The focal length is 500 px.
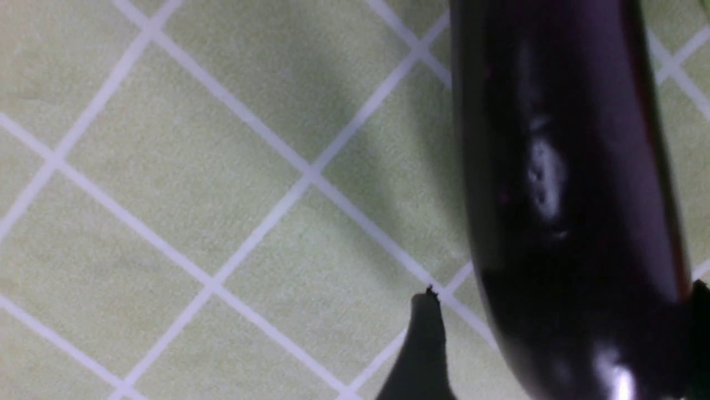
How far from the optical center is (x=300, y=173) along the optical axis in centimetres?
12.8

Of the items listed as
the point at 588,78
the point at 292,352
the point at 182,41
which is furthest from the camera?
the point at 292,352

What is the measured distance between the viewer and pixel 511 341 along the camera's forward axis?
107 mm

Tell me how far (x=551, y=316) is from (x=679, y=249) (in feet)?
0.092

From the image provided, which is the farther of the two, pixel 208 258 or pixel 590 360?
pixel 208 258

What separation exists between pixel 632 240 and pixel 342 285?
2.82 inches

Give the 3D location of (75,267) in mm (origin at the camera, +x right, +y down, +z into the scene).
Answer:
(-75, 15, 131)

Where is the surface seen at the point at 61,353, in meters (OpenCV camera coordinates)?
(-0.082, 0.039, 0.136)

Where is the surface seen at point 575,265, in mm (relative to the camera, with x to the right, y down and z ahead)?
(39, 11, 95)

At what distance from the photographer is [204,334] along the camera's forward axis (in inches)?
5.41

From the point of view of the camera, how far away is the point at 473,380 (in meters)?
0.145

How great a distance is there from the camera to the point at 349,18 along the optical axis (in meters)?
0.120

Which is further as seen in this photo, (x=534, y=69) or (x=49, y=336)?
(x=49, y=336)

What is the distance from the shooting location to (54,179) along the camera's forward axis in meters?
0.125

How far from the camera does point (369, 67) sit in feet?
0.403

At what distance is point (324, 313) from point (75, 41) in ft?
0.295

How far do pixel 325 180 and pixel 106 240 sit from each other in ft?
0.191

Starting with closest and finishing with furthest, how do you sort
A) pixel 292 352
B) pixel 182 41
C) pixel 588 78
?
pixel 588 78
pixel 182 41
pixel 292 352

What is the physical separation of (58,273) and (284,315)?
2.32 inches

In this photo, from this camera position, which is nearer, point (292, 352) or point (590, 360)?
point (590, 360)

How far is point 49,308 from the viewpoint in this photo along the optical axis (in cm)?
13.3

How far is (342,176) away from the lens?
129 millimetres

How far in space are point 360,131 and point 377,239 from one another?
2.9cm
